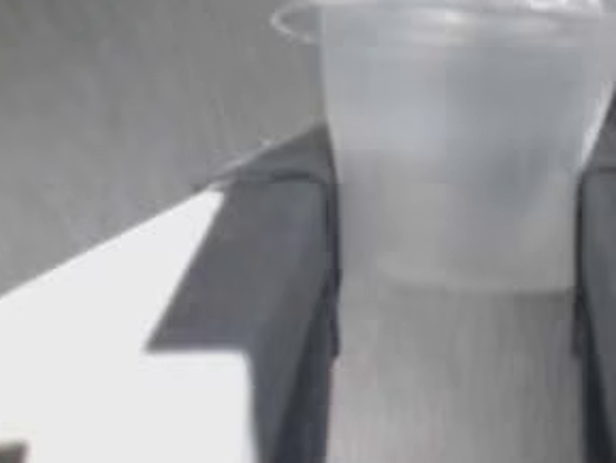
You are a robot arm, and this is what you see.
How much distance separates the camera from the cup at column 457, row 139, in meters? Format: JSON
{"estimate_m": 0.100}
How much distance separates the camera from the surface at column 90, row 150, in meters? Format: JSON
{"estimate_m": 0.293}
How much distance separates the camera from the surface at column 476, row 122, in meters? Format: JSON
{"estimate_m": 0.099}
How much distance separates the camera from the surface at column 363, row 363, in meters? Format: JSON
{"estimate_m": 0.246}
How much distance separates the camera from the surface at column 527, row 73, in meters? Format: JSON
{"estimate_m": 0.098}
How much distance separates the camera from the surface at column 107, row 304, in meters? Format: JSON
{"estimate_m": 0.079}
